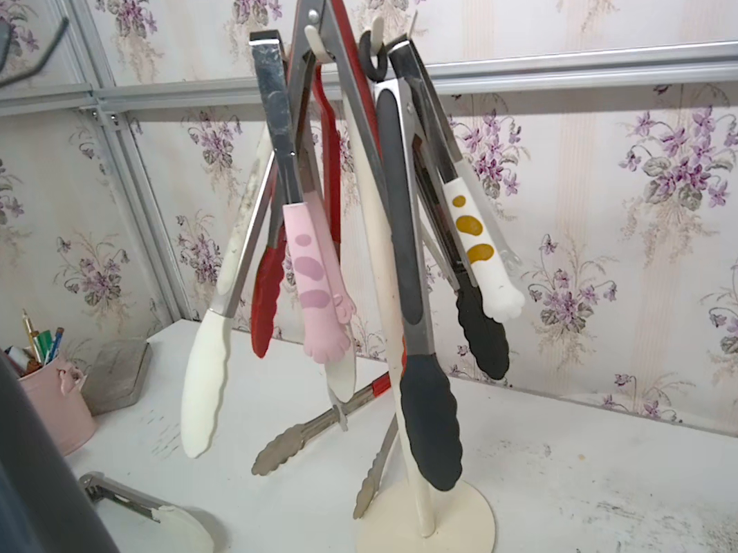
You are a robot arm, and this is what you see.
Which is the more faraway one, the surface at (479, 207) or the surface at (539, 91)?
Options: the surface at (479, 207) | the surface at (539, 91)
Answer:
the surface at (539, 91)
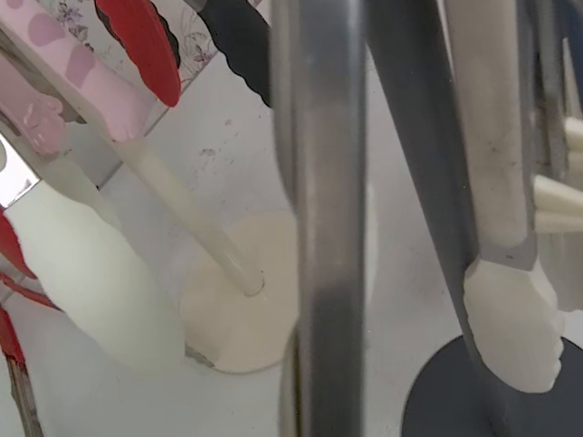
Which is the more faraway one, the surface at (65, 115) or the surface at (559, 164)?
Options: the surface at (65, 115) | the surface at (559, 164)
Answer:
the surface at (65, 115)
